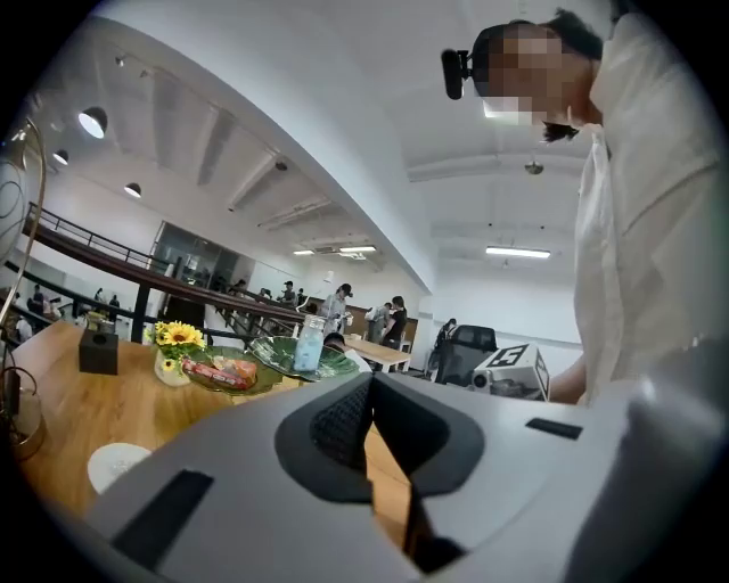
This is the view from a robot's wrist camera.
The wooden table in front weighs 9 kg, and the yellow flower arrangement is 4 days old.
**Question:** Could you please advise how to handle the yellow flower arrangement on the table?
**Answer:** Hold it gently by its pot or vase and keep it level, so the petals aren't crushed.

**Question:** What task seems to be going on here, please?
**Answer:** A person wearing a head-mounted camera seems to be using a hand-held gripper at a table set with various items.

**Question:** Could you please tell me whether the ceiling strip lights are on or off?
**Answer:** They are on.

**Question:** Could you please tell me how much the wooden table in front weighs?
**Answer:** 9 kg

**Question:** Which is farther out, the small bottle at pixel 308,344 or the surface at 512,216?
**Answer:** surface at 512,216

